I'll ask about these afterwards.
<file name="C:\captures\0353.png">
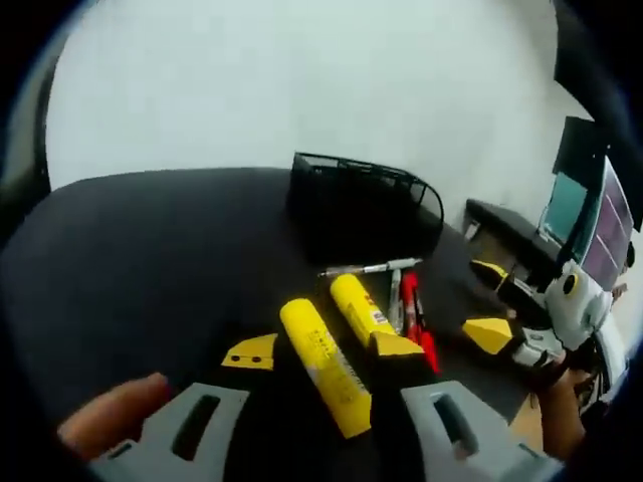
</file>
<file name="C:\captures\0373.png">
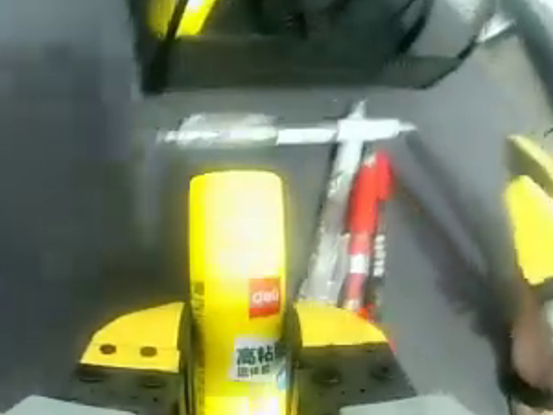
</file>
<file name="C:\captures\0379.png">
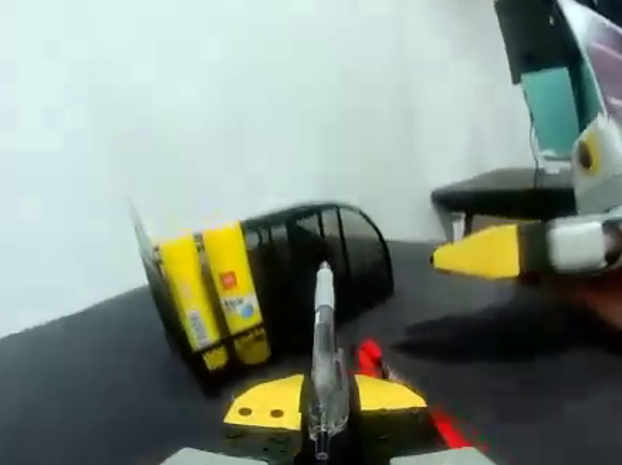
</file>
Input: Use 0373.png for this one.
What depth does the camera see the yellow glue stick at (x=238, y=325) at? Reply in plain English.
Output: The yellow glue stick at (x=238, y=325) appears at a camera distance of 105 mm.
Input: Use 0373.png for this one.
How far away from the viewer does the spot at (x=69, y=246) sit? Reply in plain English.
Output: From the lens, the spot at (x=69, y=246) is about 124 mm away.
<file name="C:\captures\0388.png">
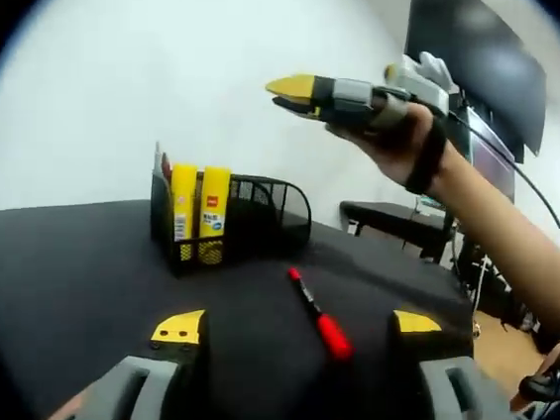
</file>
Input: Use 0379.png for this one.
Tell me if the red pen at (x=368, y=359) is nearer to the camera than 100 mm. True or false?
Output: false
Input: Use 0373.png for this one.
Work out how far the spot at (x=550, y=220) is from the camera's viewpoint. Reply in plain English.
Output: The range from the camera to the spot at (x=550, y=220) is 133 mm.
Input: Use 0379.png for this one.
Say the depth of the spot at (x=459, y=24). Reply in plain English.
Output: The spot at (x=459, y=24) appears at a camera distance of 1178 mm.
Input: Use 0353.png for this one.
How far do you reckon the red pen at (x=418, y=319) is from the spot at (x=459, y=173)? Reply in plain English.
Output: Straight-line distance, the red pen at (x=418, y=319) to the spot at (x=459, y=173): 872 mm.
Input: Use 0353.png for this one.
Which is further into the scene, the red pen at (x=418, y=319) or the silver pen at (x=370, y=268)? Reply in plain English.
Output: Between the red pen at (x=418, y=319) and the silver pen at (x=370, y=268), the greater distance from the camera belongs to the silver pen.
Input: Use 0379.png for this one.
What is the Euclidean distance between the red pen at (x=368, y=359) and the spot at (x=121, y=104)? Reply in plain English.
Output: The real-world distance between the red pen at (x=368, y=359) and the spot at (x=121, y=104) is approximately 573 mm.
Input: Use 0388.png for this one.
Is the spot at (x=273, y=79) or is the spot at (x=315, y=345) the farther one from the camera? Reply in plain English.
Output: Between the spot at (x=315, y=345) and the spot at (x=273, y=79), the one that lies farther from the camera is the spot at (x=273, y=79).
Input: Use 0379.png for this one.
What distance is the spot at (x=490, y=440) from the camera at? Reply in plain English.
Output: The scene depth at the spot at (x=490, y=440) is 107 mm.
